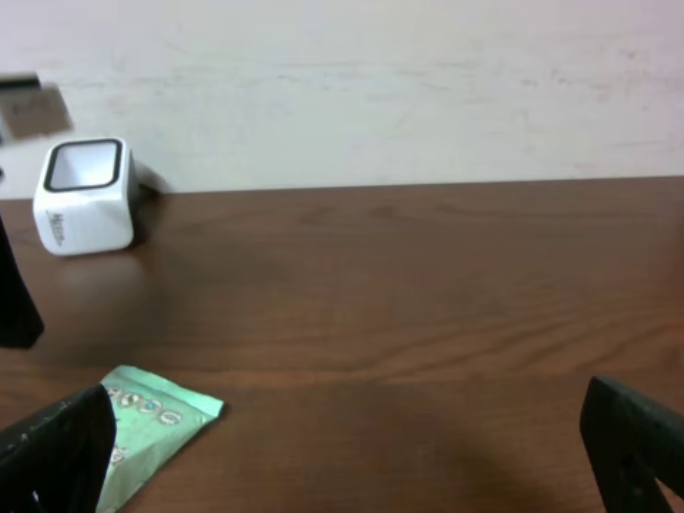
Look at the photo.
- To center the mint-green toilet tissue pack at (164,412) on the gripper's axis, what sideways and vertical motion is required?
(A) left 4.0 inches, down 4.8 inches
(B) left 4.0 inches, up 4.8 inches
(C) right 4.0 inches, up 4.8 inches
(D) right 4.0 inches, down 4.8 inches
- A
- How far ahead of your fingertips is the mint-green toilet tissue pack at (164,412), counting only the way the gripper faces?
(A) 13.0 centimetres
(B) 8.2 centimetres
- A
